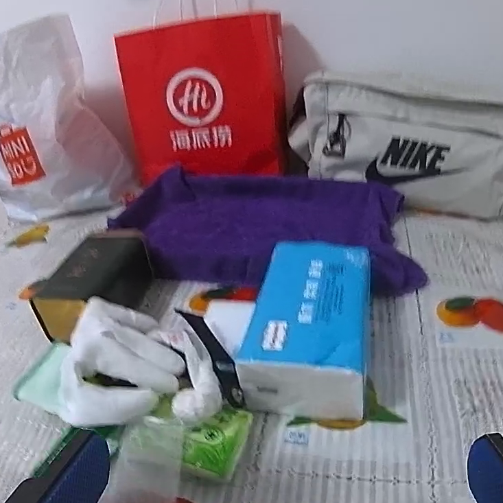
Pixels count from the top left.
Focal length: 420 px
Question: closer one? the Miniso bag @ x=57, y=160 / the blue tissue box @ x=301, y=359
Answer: That would be the blue tissue box.

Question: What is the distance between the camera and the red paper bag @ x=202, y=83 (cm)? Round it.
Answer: It's 53 centimeters away.

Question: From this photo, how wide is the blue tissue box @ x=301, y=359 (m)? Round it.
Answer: 0.09 meters, roughly.

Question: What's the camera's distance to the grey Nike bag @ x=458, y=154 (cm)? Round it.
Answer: That's 51 centimeters.

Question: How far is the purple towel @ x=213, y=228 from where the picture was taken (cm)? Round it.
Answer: Approximately 54 centimeters.

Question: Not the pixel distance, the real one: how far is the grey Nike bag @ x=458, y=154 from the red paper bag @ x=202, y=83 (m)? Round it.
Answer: The distance is about 0.37 meters.

